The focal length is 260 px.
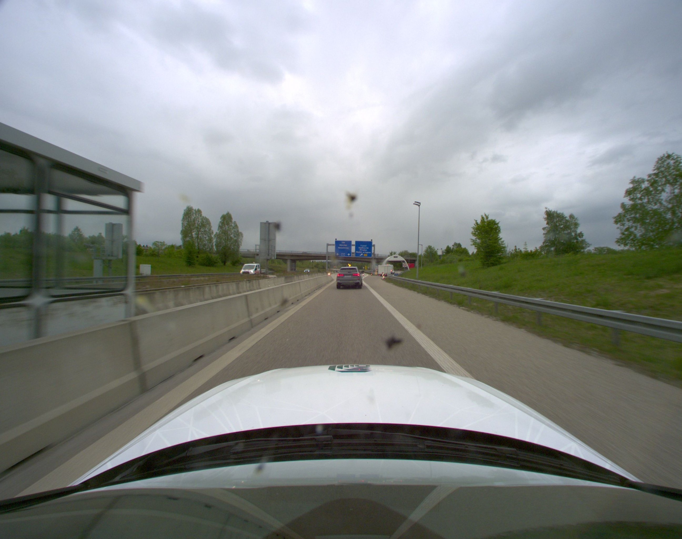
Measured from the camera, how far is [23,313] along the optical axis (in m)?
2.50

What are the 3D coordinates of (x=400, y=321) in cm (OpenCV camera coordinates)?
(161, 153, 744)

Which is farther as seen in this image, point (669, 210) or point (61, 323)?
point (669, 210)

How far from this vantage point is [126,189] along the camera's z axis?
3596mm

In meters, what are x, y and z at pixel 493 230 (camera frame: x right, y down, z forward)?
(15.98, -4.03, 27.61)

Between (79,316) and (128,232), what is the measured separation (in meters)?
1.26

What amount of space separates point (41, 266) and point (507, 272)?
895 inches

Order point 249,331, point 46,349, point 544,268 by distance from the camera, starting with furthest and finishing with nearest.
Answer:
point 544,268 → point 249,331 → point 46,349

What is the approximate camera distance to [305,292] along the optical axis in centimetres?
1485

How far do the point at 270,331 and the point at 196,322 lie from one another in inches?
84.6

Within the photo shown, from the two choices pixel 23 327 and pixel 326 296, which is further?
pixel 326 296

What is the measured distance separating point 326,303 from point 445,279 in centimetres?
1929

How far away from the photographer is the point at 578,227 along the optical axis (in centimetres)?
4624

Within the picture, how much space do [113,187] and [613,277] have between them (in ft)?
54.3

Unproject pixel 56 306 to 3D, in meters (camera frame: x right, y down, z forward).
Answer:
(-3.16, 0.41, 2.79)

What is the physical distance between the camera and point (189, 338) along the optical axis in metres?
4.22

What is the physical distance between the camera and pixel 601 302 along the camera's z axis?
883cm

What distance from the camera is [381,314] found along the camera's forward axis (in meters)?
8.76

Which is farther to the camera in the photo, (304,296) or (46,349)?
(304,296)

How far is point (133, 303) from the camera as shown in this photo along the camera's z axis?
376 cm

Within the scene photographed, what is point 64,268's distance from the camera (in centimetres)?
382

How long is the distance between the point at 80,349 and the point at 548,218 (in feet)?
201

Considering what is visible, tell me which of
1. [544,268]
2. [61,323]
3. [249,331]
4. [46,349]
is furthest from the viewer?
[544,268]
